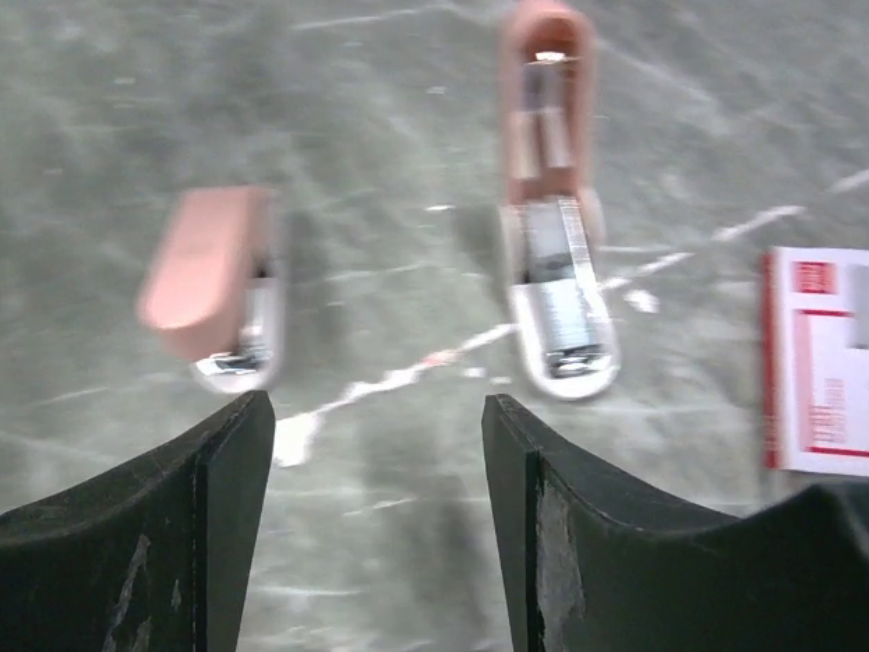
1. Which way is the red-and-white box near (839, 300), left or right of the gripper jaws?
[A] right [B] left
[A] right
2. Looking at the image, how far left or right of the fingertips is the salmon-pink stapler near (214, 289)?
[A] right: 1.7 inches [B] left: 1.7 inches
[B] left: 1.7 inches
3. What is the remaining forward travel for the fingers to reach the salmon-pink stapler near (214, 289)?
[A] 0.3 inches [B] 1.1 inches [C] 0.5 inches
[B] 1.1 inches
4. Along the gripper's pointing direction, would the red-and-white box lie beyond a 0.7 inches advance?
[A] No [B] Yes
[B] Yes
